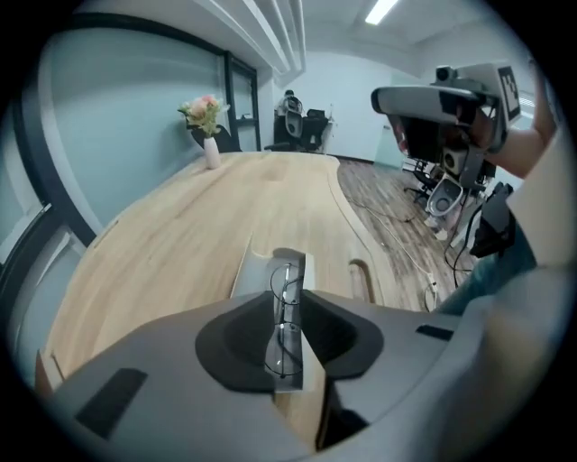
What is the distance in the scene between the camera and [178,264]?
0.184 metres

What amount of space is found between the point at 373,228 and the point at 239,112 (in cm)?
218.8

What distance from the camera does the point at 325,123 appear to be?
207.4cm

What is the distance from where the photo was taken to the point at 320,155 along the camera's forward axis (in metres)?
0.623

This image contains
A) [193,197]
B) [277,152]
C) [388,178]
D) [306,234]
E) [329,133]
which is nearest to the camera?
[306,234]

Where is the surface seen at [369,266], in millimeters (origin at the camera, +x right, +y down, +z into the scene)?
(129, 61, 192)

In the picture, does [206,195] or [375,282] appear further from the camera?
[206,195]

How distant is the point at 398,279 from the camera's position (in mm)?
861

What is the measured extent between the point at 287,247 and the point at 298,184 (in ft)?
0.747

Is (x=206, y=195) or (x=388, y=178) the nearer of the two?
(x=206, y=195)

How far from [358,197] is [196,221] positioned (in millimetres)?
1847

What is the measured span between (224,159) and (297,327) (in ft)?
2.346

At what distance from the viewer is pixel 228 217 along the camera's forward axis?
27.1 cm

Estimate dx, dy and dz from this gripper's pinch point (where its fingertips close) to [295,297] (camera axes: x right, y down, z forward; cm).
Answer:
(0.2, 3.2, 4.6)

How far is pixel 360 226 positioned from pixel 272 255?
0.186 metres

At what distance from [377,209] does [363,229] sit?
1569mm

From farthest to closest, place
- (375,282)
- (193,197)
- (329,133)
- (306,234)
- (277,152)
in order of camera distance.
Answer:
1. (329,133)
2. (277,152)
3. (193,197)
4. (306,234)
5. (375,282)

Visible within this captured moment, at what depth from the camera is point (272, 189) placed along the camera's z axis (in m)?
0.355

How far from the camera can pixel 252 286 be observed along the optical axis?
16.9 centimetres

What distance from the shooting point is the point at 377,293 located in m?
0.159

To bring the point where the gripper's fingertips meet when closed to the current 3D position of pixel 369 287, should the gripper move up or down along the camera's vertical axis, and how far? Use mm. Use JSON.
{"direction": "down", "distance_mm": 33}

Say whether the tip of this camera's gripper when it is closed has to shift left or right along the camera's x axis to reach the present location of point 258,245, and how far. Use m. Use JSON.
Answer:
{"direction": "left", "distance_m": 0.056}

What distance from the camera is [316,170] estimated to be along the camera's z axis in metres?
0.470

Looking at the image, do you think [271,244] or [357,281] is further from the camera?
[271,244]

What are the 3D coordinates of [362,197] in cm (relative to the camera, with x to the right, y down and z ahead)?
(101.7, -41.5, 167.0)

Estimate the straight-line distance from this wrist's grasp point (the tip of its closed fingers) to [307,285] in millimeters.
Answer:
59

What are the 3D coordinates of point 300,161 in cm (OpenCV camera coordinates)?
(5.5, -27.5, 53.0)
